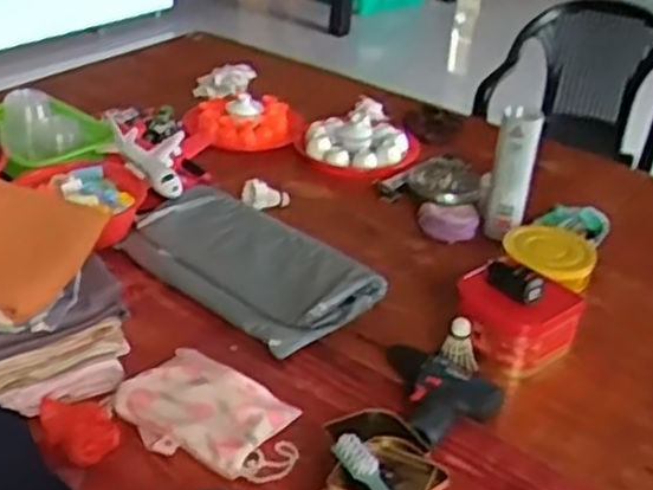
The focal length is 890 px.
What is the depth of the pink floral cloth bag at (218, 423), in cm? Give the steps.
Endpoints: (126, 380), (295, 464)
Real size ~ 24.7 cm
Apparent size = sqrt((295 - 126)**2 + (464 - 380)**2) = 189 px
Depth = focal length * real size / apparent size = 890 * 24.7 / 189 = 116.3 cm
